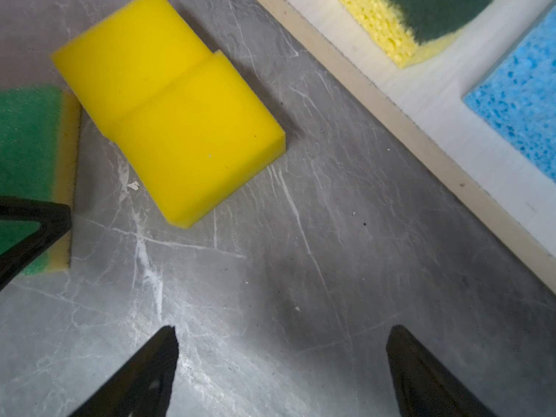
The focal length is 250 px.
State the lateral offset of the green-topped sponge at (x=11, y=131) with respect to the gripper tips.
173 millimetres to the left

How far should the fingers shift up or down, in the wrist frame, to be in line with the green-topped sponge at (x=11, y=131)?
52 millimetres up

How far from the camera would you say the green-topped sponge at (x=11, y=131) is?
158 millimetres

